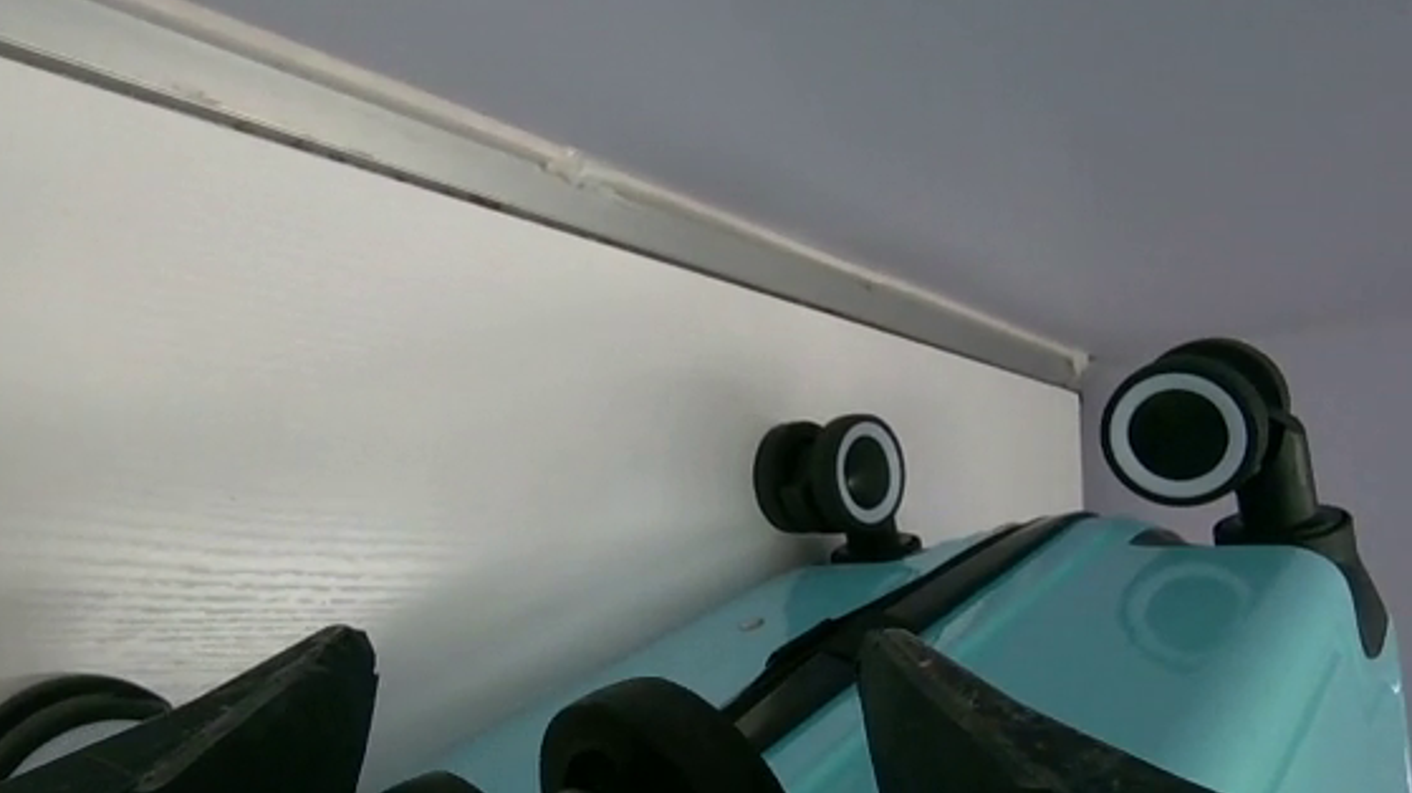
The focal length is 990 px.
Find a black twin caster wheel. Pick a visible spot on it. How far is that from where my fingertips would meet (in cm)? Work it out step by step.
Where the fingertips would meet: pixel (617, 637), depth ≈ 14.9 cm
Black twin caster wheel: pixel (832, 478), depth ≈ 44.0 cm
Forward = object depth − fingertip depth = 44.0 − 14.9 = 29.1 cm
Right of the fingertips ≈ 8.4 cm
Down from the fingertips ≈ -3.9 cm
Distance = √(forward² + right² + down²) = √(29.1² + 8.4² + (-3.9)²) = 30.5 cm
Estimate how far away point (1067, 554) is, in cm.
35.3
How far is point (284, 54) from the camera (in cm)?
30.9
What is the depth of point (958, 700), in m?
0.105
